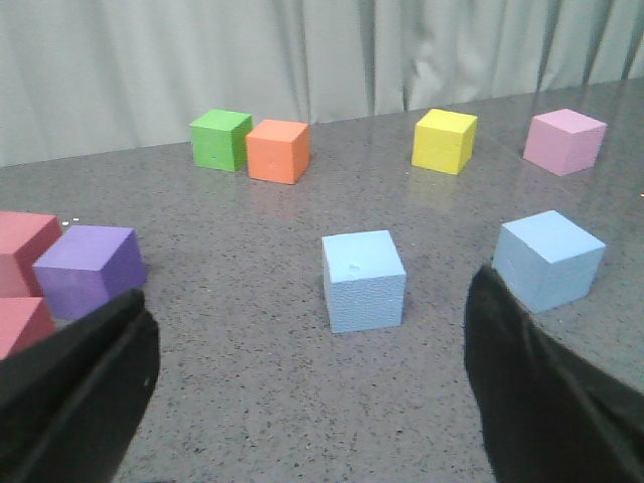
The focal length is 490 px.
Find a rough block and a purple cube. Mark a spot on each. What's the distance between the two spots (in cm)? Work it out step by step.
Rough block: pixel (363, 280), depth ~ 38.7 cm
Purple cube: pixel (88, 270), depth ~ 40.2 cm
Difference in the image plane ~ 22.2 cm
Depth difference = 40.2 - 38.7 = 1.5 cm
Total distance = sqrt(difference in the image plane**2 + depth difference**2) = sqrt(22.2**2 + 1.5**2) = 22.3 cm
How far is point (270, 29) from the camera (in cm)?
70.0
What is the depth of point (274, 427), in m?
0.347
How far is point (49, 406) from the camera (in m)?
0.069
